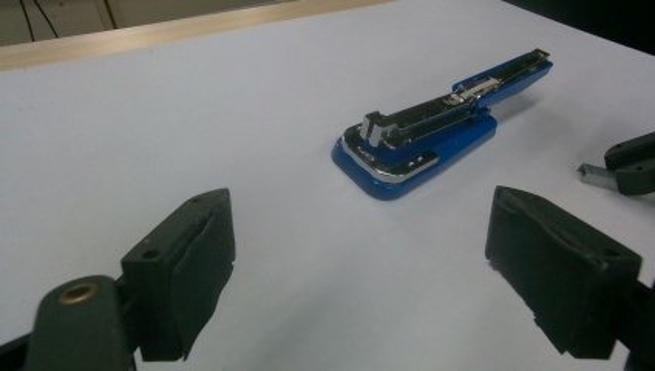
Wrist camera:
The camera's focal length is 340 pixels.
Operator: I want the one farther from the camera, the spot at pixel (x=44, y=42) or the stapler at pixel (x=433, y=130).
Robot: It's the spot at pixel (x=44, y=42).
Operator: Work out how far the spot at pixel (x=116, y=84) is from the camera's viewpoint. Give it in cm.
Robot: That's 26.1 centimeters.
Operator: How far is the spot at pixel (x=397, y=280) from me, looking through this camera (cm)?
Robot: The spot at pixel (x=397, y=280) sits about 16.9 centimeters away.
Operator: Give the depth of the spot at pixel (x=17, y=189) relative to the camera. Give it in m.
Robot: Its depth is about 0.183 meters.
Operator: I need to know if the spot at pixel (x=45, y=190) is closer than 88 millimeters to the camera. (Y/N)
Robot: N.
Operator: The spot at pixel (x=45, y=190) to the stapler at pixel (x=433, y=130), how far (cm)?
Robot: They're about 23.2 centimeters apart.
